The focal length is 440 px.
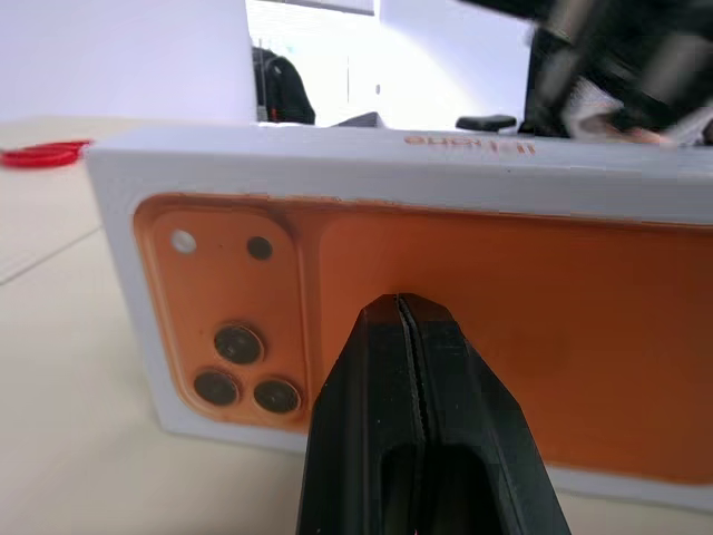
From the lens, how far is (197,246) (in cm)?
10.7

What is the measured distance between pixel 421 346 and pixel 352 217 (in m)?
0.035

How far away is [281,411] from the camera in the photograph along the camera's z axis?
132 mm

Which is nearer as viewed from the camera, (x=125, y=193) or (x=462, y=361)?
(x=462, y=361)

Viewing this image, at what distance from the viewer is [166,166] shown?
100 millimetres

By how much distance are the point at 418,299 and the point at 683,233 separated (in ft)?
0.178

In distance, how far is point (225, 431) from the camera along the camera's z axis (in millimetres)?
141

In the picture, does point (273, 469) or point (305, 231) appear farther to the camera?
point (273, 469)

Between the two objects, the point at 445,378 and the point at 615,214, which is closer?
the point at 445,378

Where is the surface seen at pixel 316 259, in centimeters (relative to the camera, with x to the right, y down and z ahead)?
(-0.9, -0.3, 10.3)

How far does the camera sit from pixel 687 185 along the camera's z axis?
8.3cm

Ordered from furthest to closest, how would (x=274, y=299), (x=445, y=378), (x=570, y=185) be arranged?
(x=274, y=299), (x=570, y=185), (x=445, y=378)

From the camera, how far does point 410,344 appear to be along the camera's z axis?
0.074 meters

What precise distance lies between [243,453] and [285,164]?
0.095 m

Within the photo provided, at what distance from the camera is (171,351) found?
12.7 cm

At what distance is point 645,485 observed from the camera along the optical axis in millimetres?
119

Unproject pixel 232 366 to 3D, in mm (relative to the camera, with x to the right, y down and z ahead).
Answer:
(-36, 27, 125)

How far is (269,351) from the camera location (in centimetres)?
12.0

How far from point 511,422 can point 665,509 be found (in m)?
0.098

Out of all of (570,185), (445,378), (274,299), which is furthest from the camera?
(274,299)

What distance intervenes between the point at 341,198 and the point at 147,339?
7.4cm

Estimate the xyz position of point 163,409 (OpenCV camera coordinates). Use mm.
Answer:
(-63, 45, 141)

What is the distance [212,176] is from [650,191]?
91mm
